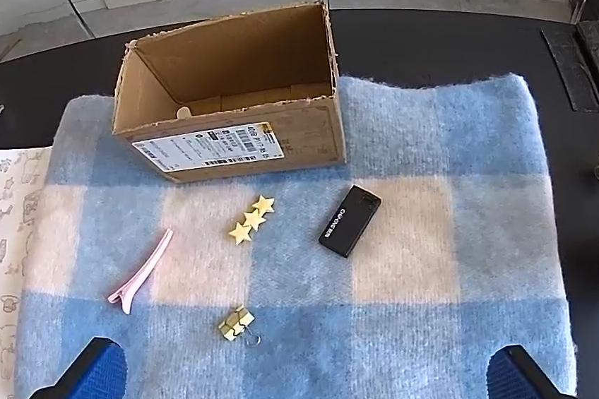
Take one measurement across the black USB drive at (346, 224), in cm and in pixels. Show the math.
True span: about 6.8 cm
Opposite edges: (331, 250), (367, 191)
Span in pixels = sqrt((367 - 331)^2 + (250 - 191)^2) = 69 px
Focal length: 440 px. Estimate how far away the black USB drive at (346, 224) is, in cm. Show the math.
Distance from the camera = focal length * true span / span in pixels = 440 * 6.8 / 69 = 43.4 cm
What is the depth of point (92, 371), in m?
0.091
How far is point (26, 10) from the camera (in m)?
1.680
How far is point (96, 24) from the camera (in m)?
1.687
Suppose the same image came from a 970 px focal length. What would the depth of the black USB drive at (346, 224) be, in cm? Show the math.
Distance from the camera = focal length * true span / span in pixels = 970 * 6.8 / 69 = 95.6 cm
